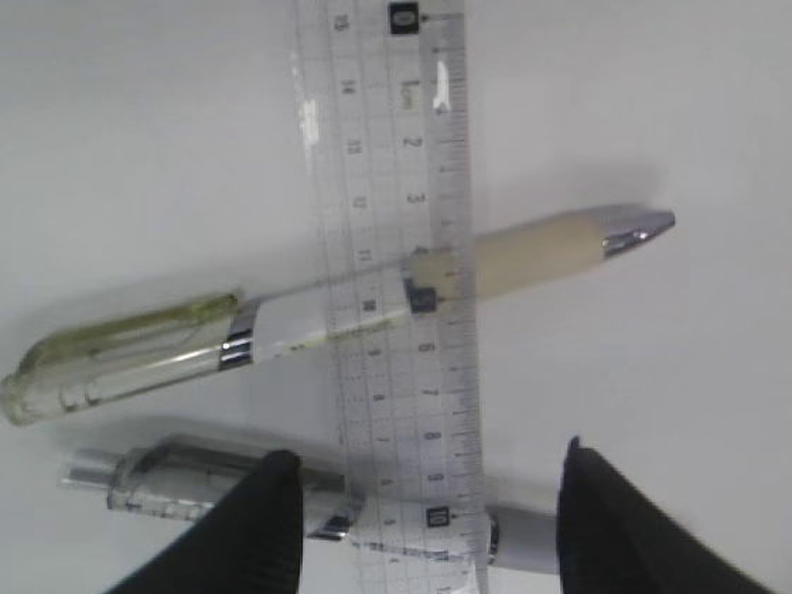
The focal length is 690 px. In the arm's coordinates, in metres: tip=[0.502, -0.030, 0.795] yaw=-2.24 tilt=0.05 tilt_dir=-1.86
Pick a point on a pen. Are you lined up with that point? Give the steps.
Pen: at (81, 368)
Spot straight below the gripper: (424, 413)
Gap right in the image ≈ -0.067 m
Gap up in the image ≈ 0.014 m
Image right, in the arm's axes = (cos(yaw), sin(yaw)) = (cos(-2.24), sin(-2.24)) = (-0.620, -0.784)
Image up, in the arm's axes = (-sin(yaw), cos(yaw)) = (0.784, -0.620)
Move = gap right * image right + gap up * image up = -0.067 * (-0.620, -0.784) + 0.014 * (0.784, -0.620) = (0.053, 0.044) m
New position = tip + move = (0.502, -0.030) + (0.053, 0.044) = (0.555, 0.014) m
Distance to move = sqrt(0.053^2 + 0.044^2) = 0.069 m
Lined up (within 0.02 m)? 0.069 >= 0.02, so no
